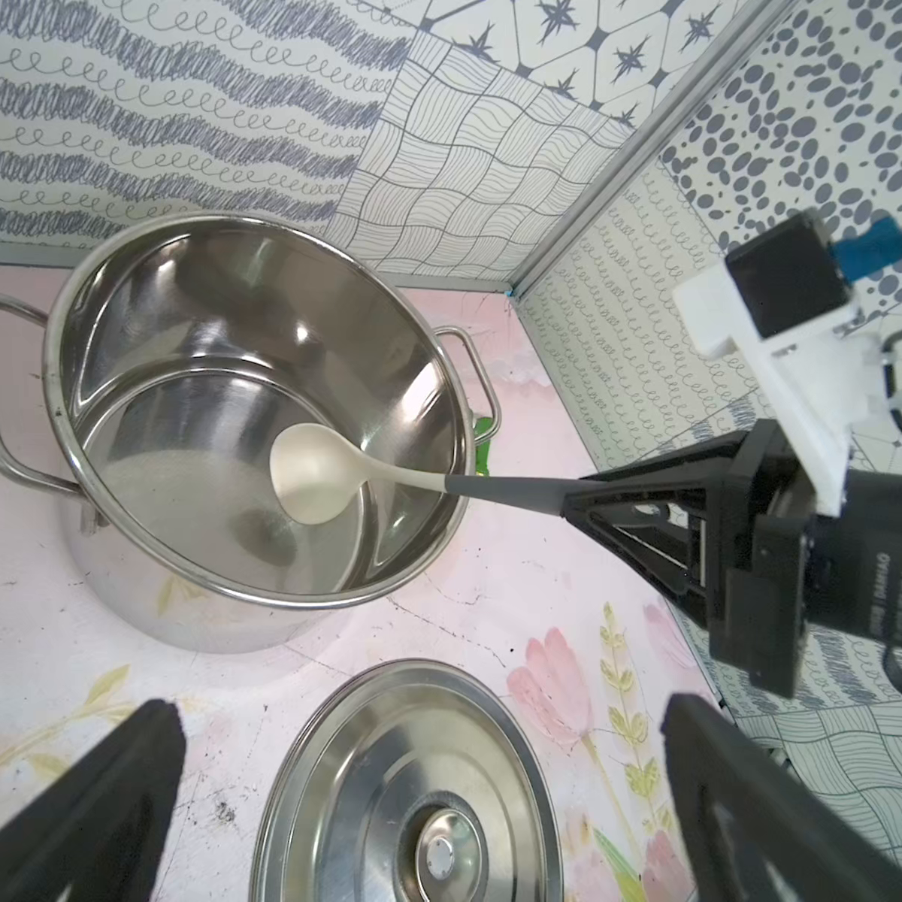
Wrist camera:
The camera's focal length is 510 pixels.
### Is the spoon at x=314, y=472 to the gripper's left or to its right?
From what I can see, left.

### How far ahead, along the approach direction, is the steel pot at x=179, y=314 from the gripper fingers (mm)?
Roughly 332 millimeters.

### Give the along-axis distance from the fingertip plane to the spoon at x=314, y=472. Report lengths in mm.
Approximately 284 millimeters.

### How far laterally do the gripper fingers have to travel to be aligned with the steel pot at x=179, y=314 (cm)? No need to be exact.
Estimate: 19 centimeters to the left.

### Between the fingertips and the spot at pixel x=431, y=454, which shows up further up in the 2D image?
The spot at pixel x=431, y=454 is further up in the 2D image.

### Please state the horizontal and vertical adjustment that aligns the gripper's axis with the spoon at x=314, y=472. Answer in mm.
Move the gripper 85 millimeters to the left and 115 millimeters down.

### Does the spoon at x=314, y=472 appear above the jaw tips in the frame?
Yes.

